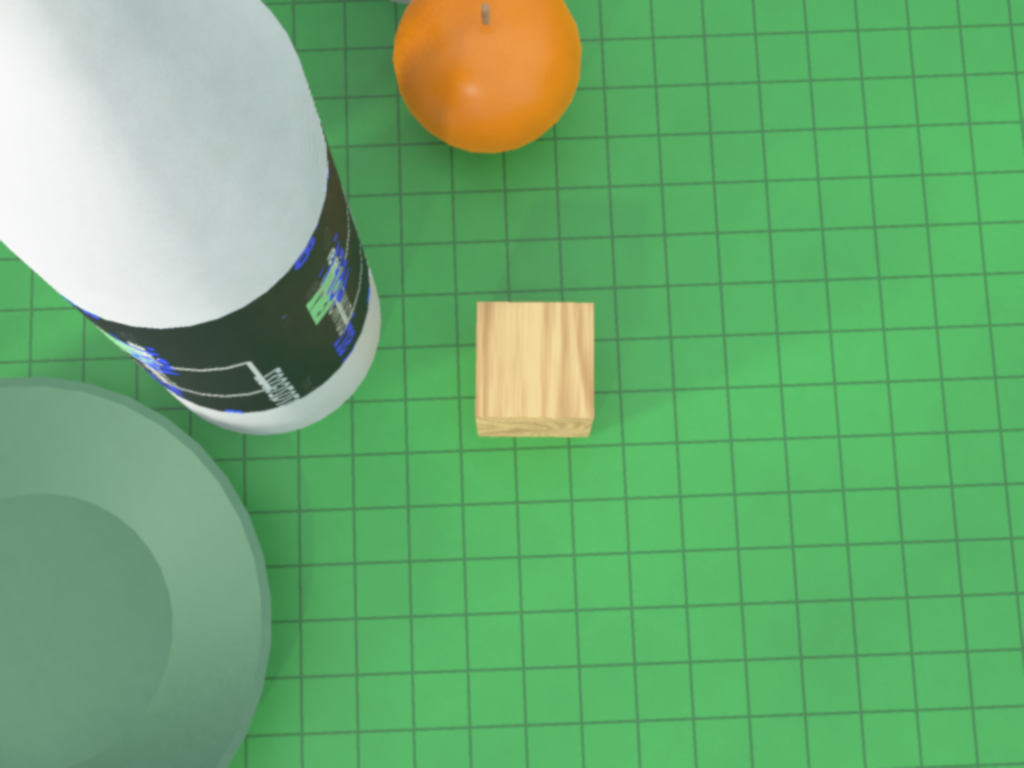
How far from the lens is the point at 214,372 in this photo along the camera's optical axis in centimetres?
41.6

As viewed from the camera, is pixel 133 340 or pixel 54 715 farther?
pixel 54 715

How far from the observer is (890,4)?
54.2 cm

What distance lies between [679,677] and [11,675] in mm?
210

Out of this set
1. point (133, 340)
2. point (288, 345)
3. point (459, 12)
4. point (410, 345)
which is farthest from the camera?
point (410, 345)

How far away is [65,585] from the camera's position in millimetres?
499

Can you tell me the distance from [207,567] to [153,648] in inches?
1.24

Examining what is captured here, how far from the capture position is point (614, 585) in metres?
0.503

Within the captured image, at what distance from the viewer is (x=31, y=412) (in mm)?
495

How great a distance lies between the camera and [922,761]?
19.37 inches

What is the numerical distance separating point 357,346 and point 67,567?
0.118 meters

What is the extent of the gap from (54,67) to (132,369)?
25.4 centimetres

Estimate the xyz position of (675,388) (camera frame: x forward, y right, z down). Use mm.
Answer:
(516, 54, 1)

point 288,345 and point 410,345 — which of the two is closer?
point 288,345

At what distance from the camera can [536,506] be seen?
50.8 centimetres

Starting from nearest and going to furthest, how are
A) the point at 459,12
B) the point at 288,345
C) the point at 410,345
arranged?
1. the point at 288,345
2. the point at 459,12
3. the point at 410,345

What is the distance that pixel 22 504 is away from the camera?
1.655 feet

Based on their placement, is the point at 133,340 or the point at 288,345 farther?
the point at 288,345

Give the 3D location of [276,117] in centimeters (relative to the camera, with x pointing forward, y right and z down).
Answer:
(32.6, -4.9, -5.5)

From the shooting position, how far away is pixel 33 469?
1.650 feet

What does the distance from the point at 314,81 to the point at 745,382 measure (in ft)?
0.583

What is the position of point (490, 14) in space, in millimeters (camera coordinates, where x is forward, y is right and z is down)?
(482, -7, -113)

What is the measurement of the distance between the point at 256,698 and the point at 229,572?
4.0cm
